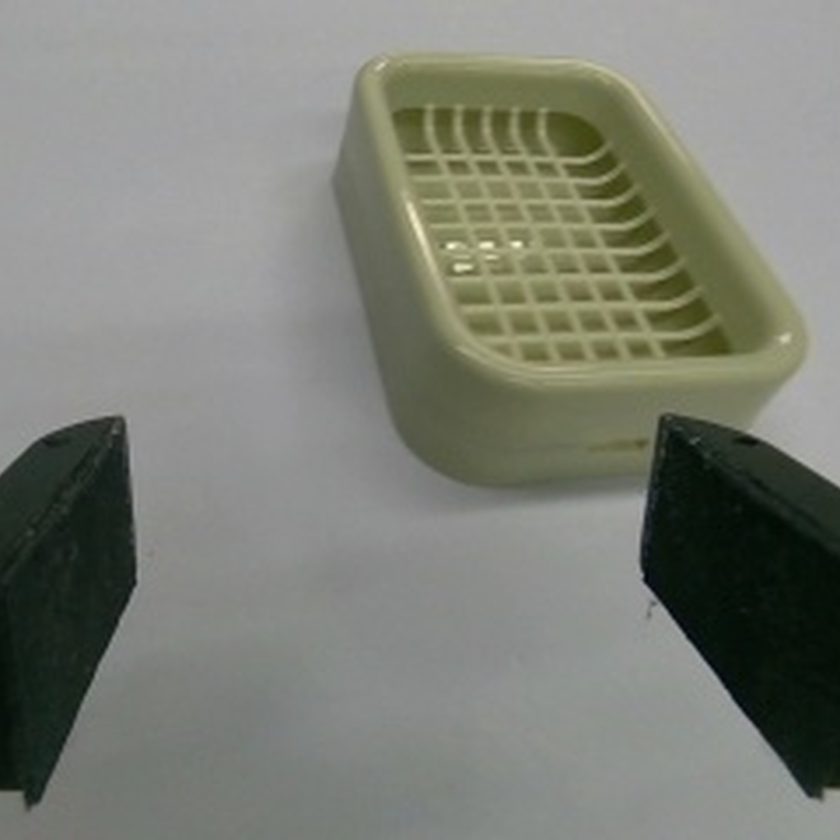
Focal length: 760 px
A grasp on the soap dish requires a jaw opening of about 91 mm.
